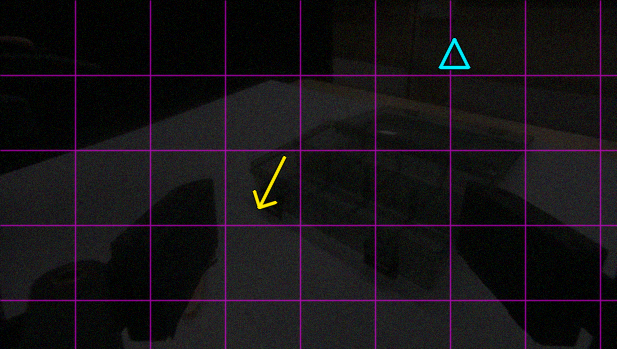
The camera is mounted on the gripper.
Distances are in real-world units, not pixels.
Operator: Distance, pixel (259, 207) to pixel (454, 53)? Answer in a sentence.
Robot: That's roughly 1.430 m.
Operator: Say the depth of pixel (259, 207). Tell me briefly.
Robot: Close to 0.327 m.
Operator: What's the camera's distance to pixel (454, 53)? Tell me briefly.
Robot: Roughly 1.421 m from the viewpoint.
